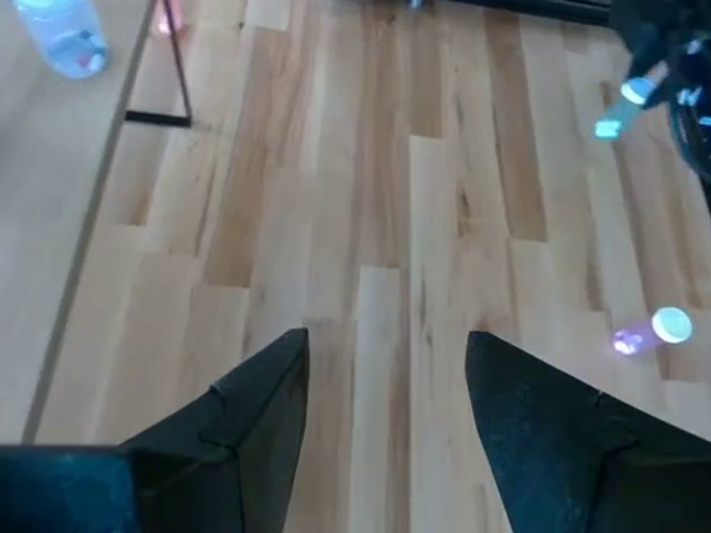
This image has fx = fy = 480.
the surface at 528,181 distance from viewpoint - 466 mm.
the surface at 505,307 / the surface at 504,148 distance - 167 mm.
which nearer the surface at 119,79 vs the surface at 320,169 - The surface at 119,79.
